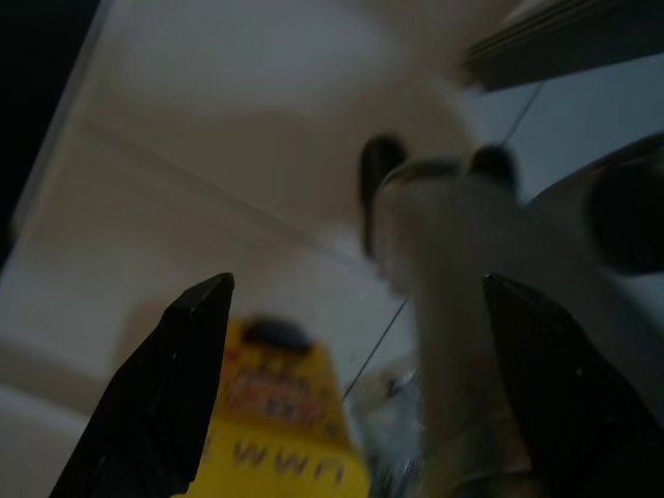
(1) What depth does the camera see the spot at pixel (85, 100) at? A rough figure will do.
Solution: About 52 cm.
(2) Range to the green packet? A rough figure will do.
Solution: No green packet in view.
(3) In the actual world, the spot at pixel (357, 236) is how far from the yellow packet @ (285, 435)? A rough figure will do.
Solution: About 29 cm.
